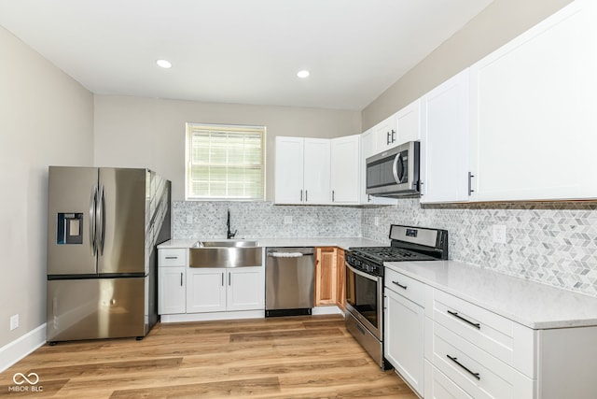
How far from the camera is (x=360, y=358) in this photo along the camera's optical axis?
8.97 feet

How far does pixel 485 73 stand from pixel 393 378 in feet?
7.34

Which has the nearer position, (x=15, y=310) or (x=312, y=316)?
(x=15, y=310)

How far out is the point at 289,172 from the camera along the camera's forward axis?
3.98m

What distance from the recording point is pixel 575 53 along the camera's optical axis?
1280mm

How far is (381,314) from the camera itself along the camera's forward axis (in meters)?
2.48

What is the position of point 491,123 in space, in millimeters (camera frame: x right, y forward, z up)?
(1081, 1743, 424)

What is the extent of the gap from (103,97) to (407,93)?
3.71 meters

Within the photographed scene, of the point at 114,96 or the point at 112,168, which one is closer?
the point at 112,168

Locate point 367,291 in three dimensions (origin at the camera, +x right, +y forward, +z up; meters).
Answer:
(0.61, 2.74, -0.81)

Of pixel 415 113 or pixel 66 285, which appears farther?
pixel 66 285

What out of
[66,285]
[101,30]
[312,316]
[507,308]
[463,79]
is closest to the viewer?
[507,308]

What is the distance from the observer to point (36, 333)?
289 cm

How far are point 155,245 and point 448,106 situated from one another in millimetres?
3105

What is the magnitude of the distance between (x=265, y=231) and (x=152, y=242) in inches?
58.0

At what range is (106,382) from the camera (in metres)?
2.35

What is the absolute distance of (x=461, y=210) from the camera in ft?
8.14

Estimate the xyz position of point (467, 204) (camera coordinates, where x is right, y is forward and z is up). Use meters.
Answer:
(1.31, 2.40, -0.04)

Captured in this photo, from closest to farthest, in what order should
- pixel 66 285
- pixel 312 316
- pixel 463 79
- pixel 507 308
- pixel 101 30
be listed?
pixel 507 308, pixel 463 79, pixel 101 30, pixel 66 285, pixel 312 316

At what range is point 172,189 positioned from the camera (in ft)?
13.4

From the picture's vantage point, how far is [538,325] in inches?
47.2

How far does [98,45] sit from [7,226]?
1712 mm

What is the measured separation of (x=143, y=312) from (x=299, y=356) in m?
1.62
